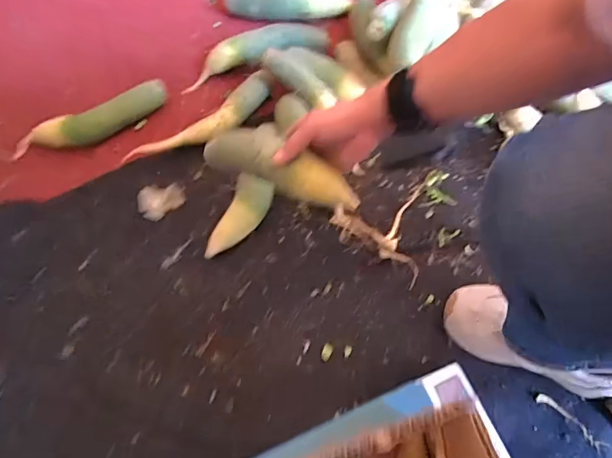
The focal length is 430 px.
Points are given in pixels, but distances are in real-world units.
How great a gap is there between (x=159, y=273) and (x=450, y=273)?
0.435m

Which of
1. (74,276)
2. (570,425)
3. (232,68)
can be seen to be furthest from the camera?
(232,68)

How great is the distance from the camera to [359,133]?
46.6 centimetres

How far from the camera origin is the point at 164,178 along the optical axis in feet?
2.380

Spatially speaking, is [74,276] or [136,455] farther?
[74,276]

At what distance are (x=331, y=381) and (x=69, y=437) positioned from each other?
346 millimetres

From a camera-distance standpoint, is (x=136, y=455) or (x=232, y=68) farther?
(x=232, y=68)

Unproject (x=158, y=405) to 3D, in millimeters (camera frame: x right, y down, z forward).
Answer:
(-193, 231, 568)

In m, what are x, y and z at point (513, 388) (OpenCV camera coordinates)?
(0.281, 0.217, 0.567)

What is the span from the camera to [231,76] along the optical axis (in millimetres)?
800

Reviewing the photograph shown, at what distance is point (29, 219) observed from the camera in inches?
28.39

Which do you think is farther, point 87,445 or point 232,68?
point 232,68

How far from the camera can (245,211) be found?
25.28 inches

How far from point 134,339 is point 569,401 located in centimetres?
59.6

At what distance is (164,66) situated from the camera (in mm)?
896

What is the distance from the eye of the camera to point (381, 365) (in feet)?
1.942

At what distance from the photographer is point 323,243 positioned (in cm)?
66.1

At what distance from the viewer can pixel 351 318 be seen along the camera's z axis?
0.620 metres

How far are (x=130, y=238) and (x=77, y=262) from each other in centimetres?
8.5

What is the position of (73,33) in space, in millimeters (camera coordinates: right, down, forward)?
(-479, -405, 917)

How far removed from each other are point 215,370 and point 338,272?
222 mm

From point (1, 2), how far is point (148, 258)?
652 mm

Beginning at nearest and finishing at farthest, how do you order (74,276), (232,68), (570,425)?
(570,425), (74,276), (232,68)
